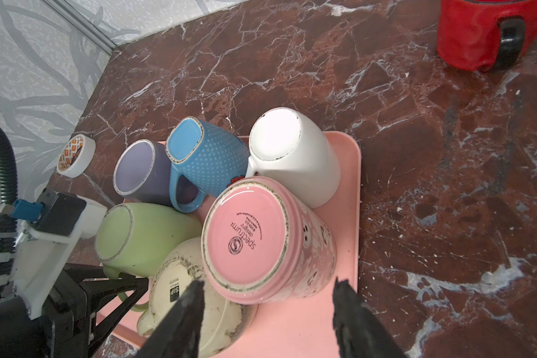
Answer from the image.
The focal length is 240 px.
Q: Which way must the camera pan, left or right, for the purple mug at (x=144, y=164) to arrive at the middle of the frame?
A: left
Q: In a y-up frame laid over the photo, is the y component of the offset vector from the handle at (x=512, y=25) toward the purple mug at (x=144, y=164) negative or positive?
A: negative
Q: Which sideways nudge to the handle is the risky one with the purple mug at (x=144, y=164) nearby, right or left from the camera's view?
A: left
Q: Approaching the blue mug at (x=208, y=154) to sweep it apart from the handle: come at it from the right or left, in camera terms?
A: right
